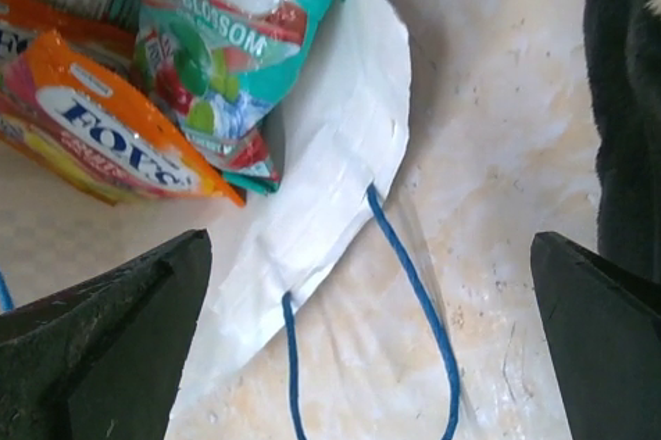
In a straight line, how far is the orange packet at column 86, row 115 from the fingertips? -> About 8.6 inches
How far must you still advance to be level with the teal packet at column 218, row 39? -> About 5.4 inches
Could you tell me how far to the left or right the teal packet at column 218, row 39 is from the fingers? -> Left by 3.0 inches
